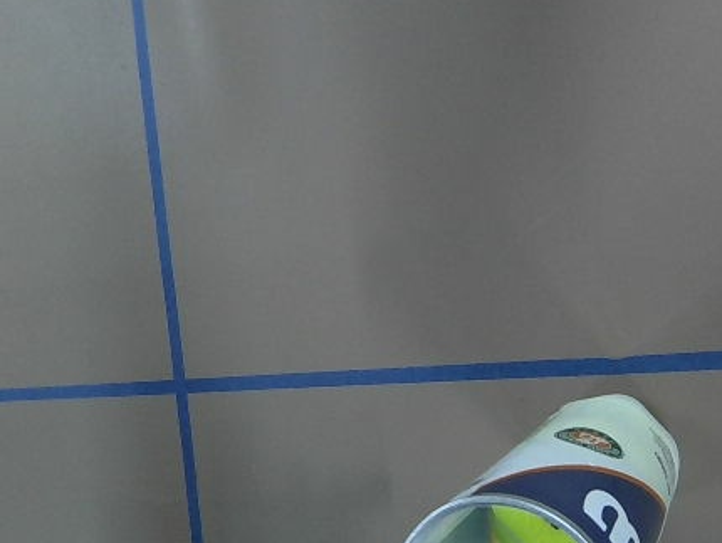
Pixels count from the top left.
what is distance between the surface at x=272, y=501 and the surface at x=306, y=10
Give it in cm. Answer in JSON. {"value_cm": 32.2}
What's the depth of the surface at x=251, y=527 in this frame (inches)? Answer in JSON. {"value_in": 21.1}
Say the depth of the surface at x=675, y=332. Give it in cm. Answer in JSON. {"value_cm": 40.3}
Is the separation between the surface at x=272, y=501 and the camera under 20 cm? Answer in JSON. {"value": false}
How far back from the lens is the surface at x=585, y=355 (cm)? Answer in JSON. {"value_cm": 42.6}
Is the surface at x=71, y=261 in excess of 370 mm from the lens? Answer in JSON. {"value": true}
